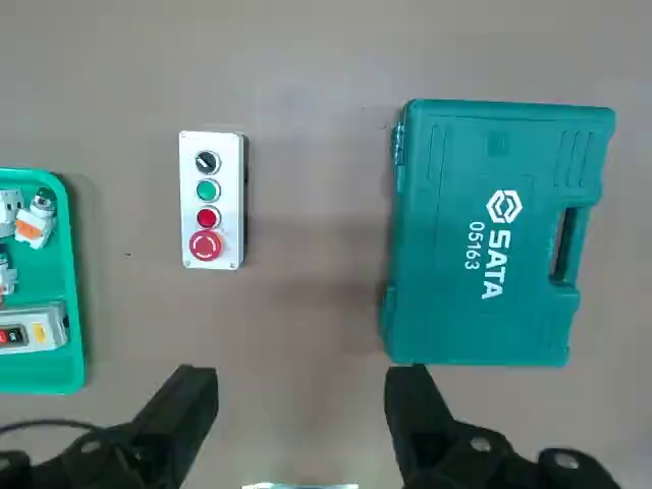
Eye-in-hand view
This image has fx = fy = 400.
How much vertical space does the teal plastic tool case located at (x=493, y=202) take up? Its top is 7.4cm up.
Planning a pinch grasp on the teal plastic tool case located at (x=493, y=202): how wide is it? 25.6cm
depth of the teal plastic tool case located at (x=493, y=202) 48.3cm.
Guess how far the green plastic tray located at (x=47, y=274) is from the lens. That's 56.9cm.
